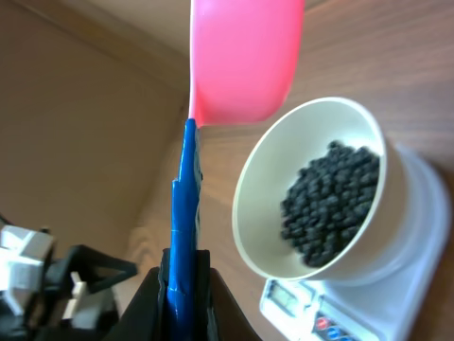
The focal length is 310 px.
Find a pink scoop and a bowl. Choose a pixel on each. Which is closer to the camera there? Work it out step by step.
Pink scoop: at (244, 29), depth ~ 10.6 cm
Bowl: at (331, 118), depth ~ 29.0 cm
Comparison: 10.6 < 29.0
Answer: pink scoop
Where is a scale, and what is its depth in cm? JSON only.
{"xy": [360, 309], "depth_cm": 26.0}
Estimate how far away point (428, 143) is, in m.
0.281
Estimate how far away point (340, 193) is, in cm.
28.1
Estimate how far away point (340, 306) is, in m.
0.277
